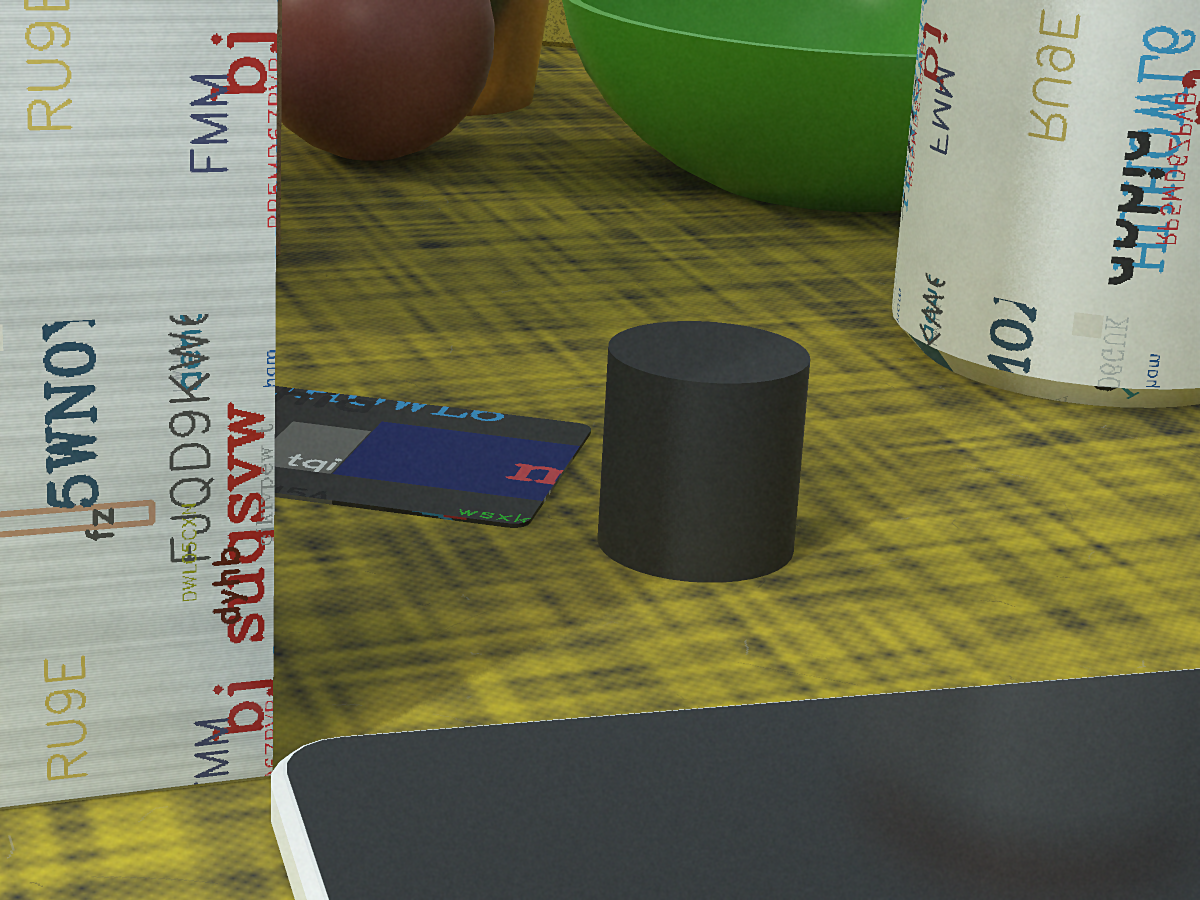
Give the depth of the cylinder at (702, 450) relative to the camera. Use a full sentence. Relative to the camera, the cylinder at (702, 450) sits at a depth of 0.38 metres.
Which sits further from the lens, the surface at (866, 59) or the surface at (557, 17)? Use a full sentence. Given the surface at (557, 17) and the surface at (866, 59), the farther one from the lens is the surface at (557, 17).
How much distance lies between the surface at (866, 59) and the cylinder at (702, 450), point to point? Use a full sentence. The distance from the surface at (866, 59) to the cylinder at (702, 450) is 0.21 metres.
Looking from the camera, how much further away is the surface at (573, 403) than the surface at (1093, 848)? Use a full sentence. The depth offset of the surface at (573, 403) relative to the surface at (1093, 848) is 0.17 metres.
Given 0.35 metres, is the surface at (1161, 135) nearer the camera than that? (yes/no) No.
i need the depth for the surface at (592, 441)
Use a full sentence. The photo places the surface at (592, 441) at a depth of 0.45 metres.
Report the point-to-point distance between the surface at (1093, 848) and the surface at (1161, 135). Use a full sentence. The surface at (1093, 848) and the surface at (1161, 135) sit about 0.20 metres from each other.
distance camera the surface at (1156, 171)
Use a full sentence. The surface at (1156, 171) appears at a camera distance of 0.46 metres.
